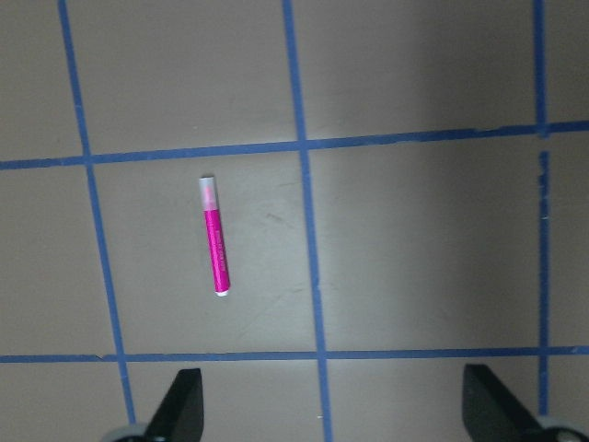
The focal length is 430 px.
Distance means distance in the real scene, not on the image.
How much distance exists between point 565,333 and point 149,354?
43.6cm

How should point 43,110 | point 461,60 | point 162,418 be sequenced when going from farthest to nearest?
1. point 43,110
2. point 461,60
3. point 162,418

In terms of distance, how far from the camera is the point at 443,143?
15.86 inches

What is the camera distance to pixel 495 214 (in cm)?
41.2

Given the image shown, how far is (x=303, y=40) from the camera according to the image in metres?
0.395

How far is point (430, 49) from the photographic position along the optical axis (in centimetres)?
38.9

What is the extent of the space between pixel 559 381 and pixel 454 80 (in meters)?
0.325

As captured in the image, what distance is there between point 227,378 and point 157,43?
35.0 cm

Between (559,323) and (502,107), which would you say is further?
(559,323)

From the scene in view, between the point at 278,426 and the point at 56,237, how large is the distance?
314 millimetres

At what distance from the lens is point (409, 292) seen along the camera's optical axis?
1.415 feet

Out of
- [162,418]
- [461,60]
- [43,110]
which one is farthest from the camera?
[43,110]

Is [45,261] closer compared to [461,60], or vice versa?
[461,60]

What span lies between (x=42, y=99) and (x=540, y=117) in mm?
480

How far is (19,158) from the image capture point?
435 mm

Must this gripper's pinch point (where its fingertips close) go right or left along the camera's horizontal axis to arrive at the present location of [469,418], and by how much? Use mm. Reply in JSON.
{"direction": "right", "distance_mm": 44}

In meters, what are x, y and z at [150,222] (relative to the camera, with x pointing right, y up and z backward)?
(-0.152, -0.002, -0.438)

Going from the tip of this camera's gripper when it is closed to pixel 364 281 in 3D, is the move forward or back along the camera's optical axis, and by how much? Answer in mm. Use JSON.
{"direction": "forward", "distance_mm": 272}

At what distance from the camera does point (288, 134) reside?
0.411m

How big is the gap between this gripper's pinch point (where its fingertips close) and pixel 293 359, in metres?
0.308

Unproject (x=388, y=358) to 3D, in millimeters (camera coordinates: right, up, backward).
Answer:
(95, -145, -447)

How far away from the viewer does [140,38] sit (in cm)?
40.5

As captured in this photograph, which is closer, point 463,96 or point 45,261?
point 463,96

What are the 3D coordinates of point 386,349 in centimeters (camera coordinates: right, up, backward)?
(9.2, -13.5, -44.5)

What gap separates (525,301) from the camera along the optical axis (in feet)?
1.396

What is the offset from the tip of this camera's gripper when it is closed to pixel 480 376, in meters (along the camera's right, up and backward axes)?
(0.046, 0.009, 0.026)

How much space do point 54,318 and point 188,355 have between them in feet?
0.499
